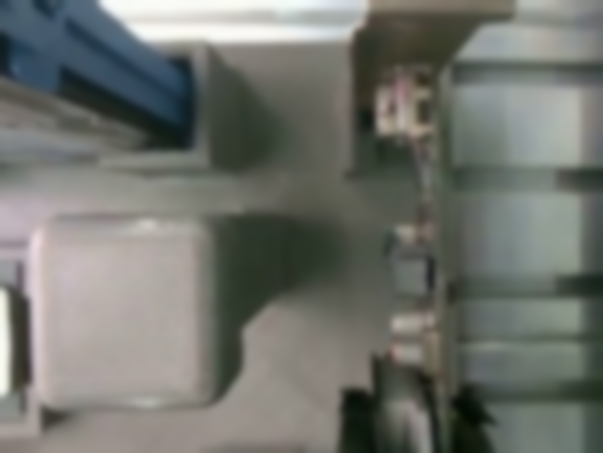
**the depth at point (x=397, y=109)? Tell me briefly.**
The camera is separated from point (x=397, y=109) by 0.139 m.

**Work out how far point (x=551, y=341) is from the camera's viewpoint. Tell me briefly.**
The camera sees point (x=551, y=341) at a depth of 0.233 m.

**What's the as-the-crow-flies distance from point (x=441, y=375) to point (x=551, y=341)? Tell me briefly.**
distance from point (x=441, y=375) to point (x=551, y=341) is roughly 0.118 m

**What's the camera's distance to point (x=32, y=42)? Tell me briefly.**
In camera coordinates, point (x=32, y=42) has a depth of 0.108 m.

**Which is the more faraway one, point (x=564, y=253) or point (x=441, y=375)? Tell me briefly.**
Comparing how far point (x=564, y=253) and point (x=441, y=375) are from the camera, the farther is point (x=564, y=253).

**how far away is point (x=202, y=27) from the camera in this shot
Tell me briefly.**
Point (x=202, y=27) is at a depth of 0.244 m.

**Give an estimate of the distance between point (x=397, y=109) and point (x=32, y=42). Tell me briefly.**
A straight line from point (x=397, y=109) to point (x=32, y=42) would be 0.071 m long.

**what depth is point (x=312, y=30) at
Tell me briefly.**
The depth of point (x=312, y=30) is 0.240 m.

